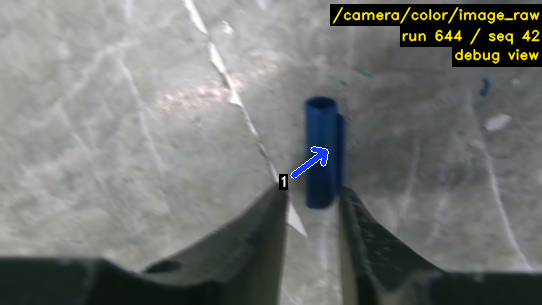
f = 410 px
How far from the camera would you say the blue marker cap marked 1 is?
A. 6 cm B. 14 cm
B. 14 cm
